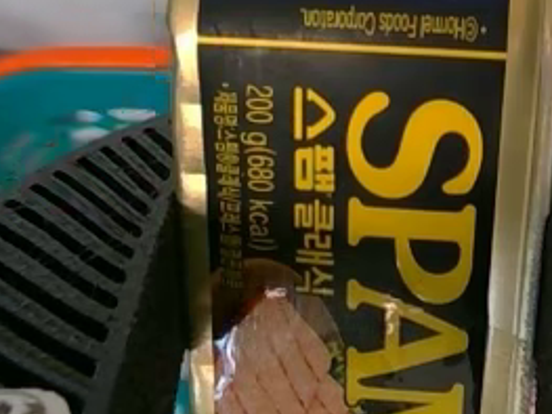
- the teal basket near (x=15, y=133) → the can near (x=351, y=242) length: 17 inches.
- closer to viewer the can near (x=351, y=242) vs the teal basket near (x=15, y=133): The can.
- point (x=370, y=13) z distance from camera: 4 inches.
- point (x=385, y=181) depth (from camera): 4 inches.
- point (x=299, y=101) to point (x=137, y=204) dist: 1 inch.
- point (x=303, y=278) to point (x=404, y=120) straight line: 1 inch.
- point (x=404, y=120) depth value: 4 inches.
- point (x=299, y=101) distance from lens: 4 inches.
